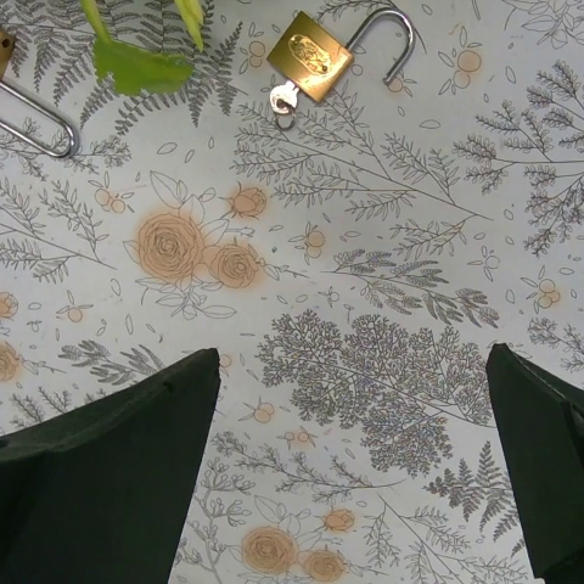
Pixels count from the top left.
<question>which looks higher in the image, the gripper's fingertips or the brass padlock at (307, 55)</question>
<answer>The brass padlock at (307, 55)</answer>
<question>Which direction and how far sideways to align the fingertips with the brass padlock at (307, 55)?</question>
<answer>3 centimeters left</answer>
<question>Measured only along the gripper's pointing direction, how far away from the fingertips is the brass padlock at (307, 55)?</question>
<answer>Approx. 18 centimeters</answer>
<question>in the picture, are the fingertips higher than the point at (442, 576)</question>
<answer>Yes</answer>
